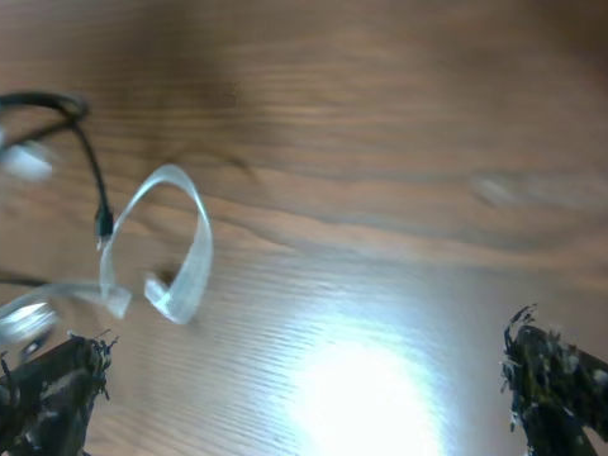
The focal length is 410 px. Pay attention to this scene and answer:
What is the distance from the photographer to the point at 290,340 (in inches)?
10.45

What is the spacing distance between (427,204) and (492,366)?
0.09m

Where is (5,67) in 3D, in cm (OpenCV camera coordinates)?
(-25.8, -13.9, 34.3)

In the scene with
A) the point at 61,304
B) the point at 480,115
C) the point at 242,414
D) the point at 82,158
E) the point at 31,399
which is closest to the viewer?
the point at 31,399

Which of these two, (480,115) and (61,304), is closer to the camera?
(480,115)

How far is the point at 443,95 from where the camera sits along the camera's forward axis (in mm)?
215

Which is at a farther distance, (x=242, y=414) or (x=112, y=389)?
(x=112, y=389)

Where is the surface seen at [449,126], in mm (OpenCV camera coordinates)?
(75, -53, 216)

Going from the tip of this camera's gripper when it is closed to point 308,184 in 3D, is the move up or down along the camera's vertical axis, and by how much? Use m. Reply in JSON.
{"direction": "up", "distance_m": 0.061}

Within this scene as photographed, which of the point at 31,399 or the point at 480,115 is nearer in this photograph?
the point at 31,399

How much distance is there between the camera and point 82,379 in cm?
9.2

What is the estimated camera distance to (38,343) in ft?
1.20

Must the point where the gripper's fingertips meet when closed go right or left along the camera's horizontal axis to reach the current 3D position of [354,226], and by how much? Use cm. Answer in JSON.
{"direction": "right", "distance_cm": 3.2}

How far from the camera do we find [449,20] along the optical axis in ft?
0.69

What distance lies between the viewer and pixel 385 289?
0.24 m

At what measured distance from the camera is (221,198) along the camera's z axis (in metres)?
0.27

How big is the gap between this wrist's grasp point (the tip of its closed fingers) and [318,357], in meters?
0.17

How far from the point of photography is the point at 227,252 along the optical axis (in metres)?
0.28

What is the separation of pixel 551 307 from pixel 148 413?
29.2 centimetres

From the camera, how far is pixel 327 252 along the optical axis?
24.9cm

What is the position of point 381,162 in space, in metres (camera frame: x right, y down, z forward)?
(0.043, -0.036, 0.231)

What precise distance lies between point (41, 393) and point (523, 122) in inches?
8.61

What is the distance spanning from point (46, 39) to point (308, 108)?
0.781 feet

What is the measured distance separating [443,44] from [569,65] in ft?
0.19

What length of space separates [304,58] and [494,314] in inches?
6.99

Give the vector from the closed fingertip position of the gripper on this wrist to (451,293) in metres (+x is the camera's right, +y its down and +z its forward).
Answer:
(0.083, 0.001, 0.130)

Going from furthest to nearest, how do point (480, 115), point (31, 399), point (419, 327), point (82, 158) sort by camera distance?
point (82, 158)
point (419, 327)
point (480, 115)
point (31, 399)
